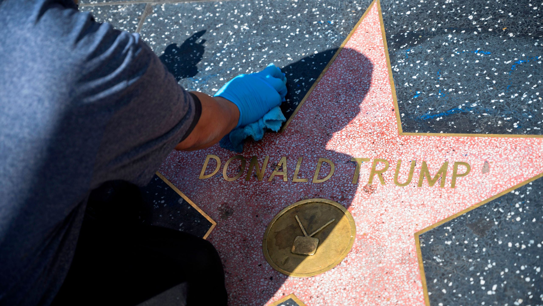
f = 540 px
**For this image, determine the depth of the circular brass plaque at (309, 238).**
The camera is 866 mm from the circular brass plaque at (309, 238).

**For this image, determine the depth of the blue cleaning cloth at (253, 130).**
The camera is 994 mm from the blue cleaning cloth at (253, 130).

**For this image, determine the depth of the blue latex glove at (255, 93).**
The camera is 991 mm from the blue latex glove at (255, 93).

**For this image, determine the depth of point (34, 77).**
The camera is 594 mm from point (34, 77).

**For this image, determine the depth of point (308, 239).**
The camera is 865 mm from point (308, 239).

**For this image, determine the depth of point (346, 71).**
The camera is 1065 mm from point (346, 71).

